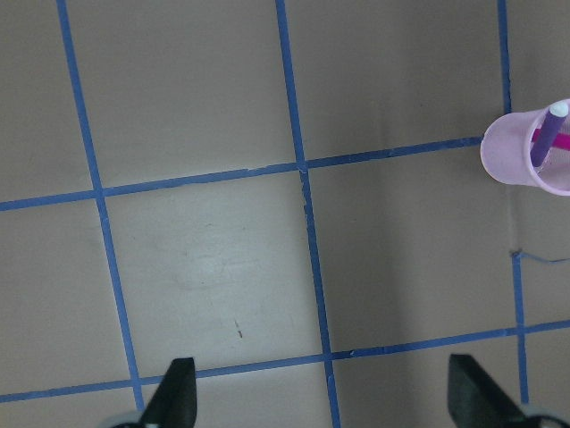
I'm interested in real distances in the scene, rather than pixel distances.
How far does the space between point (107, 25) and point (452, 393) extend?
19.42 inches

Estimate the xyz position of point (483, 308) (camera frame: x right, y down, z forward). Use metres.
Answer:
(0.243, 0.116, 0.503)

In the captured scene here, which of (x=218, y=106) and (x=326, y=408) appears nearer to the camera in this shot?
(x=218, y=106)

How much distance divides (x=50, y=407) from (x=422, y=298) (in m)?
0.486

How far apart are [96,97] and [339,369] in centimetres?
43.5

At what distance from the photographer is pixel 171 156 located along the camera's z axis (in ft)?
1.585

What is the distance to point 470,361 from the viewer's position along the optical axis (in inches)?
5.35

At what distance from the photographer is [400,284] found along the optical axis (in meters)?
0.501

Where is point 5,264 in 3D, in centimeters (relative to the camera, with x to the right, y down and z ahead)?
(-33.8, 6.1, 50.1)

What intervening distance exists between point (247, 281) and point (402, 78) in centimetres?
29.7

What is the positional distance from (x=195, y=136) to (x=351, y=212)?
0.203 m

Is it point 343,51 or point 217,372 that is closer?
point 343,51

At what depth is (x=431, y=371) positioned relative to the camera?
1.695 ft

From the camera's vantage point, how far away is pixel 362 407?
1.717 feet

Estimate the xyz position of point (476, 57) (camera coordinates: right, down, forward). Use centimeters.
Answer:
(21.6, -17.6, 46.5)

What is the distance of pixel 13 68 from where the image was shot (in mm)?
470

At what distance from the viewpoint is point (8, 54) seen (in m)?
0.468

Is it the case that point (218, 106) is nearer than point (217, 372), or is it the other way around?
point (218, 106)

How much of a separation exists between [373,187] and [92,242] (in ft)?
1.120

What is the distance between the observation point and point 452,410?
0.142 metres

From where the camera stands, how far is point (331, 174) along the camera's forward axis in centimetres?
48.4
